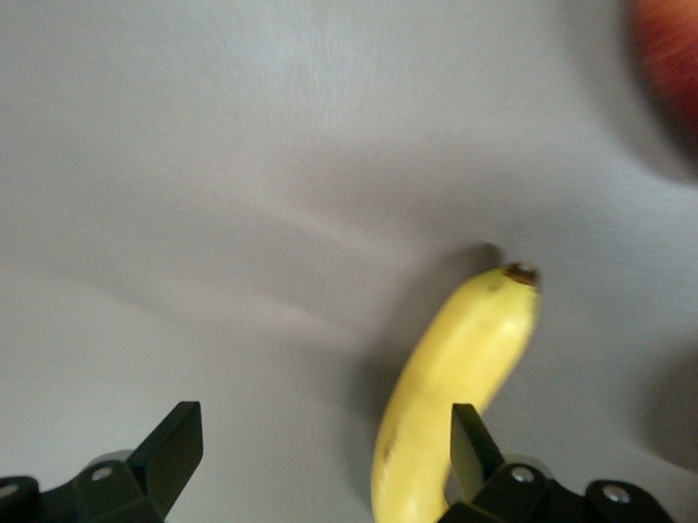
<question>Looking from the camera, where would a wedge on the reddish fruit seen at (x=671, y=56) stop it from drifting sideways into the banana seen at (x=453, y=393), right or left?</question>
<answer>Left</answer>
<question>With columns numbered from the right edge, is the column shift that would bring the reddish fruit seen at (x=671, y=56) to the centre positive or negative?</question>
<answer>Positive</answer>
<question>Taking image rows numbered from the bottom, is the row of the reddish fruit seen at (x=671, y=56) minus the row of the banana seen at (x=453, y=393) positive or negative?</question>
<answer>Positive</answer>
